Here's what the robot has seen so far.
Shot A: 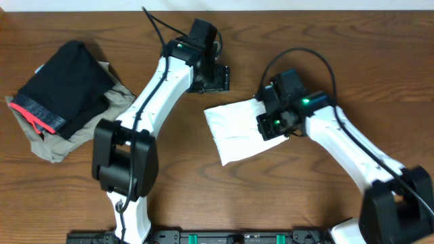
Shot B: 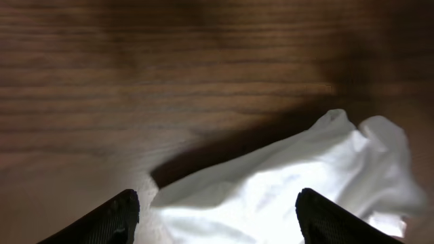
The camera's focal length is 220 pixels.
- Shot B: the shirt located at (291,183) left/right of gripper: Right
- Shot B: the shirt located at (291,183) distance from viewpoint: 18 cm
